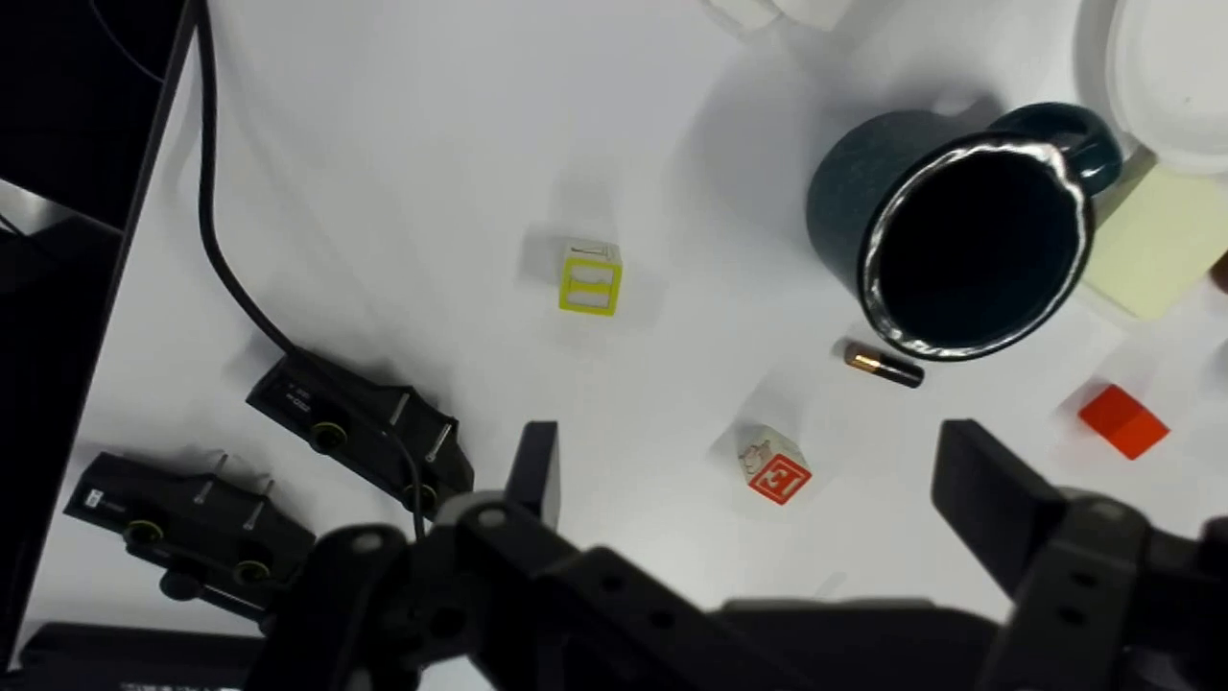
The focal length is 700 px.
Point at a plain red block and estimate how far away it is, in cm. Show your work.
Location: (1122, 423)
Edge pixels: (1107, 441), (1139, 402)
Size in pixels = √((1139 - 1107)² + (441 - 402)²) = 50 px
Actual size ≈ 3.0 cm
Distance = focal length × actual size / size in pixels = 700 × 3.0 / 50 = 42.0 cm
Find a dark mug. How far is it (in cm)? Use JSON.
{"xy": [959, 241], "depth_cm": 35.8}
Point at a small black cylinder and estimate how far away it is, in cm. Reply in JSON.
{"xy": [883, 365], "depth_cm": 41.6}
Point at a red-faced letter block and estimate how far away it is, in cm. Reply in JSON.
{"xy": [776, 469], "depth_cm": 42.3}
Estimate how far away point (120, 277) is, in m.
0.38
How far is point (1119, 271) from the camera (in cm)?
40.7
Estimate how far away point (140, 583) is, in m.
0.47
